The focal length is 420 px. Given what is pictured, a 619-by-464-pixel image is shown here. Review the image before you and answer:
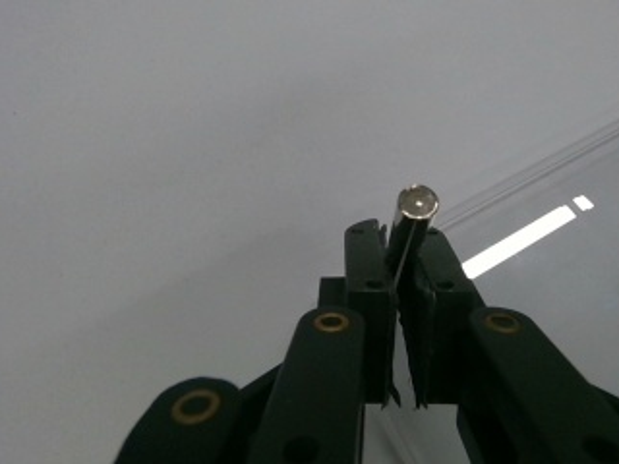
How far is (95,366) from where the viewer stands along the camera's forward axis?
12.8 cm

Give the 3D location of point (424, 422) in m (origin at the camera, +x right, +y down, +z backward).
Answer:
(0.026, 0.044, -0.094)

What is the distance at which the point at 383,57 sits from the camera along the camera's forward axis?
0.170 meters

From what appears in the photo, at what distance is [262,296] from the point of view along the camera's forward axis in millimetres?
131

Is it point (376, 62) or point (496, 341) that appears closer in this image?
point (496, 341)

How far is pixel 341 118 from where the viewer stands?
0.520 feet

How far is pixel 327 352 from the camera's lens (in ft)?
0.212

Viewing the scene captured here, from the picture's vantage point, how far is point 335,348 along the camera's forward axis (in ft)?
0.215

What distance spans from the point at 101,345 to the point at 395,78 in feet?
0.457

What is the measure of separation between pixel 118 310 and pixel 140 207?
3.6 cm

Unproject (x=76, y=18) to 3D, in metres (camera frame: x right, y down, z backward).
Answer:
(-0.103, -0.095, -0.196)

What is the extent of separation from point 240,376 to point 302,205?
0.057m

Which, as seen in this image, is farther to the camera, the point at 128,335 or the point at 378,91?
the point at 378,91

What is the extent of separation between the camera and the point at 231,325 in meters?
0.128

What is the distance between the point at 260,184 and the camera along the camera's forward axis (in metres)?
0.149

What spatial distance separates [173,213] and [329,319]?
0.092 m

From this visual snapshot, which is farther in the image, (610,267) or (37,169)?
(37,169)

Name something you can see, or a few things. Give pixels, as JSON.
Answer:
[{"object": "metal pin", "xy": [416, 219]}]
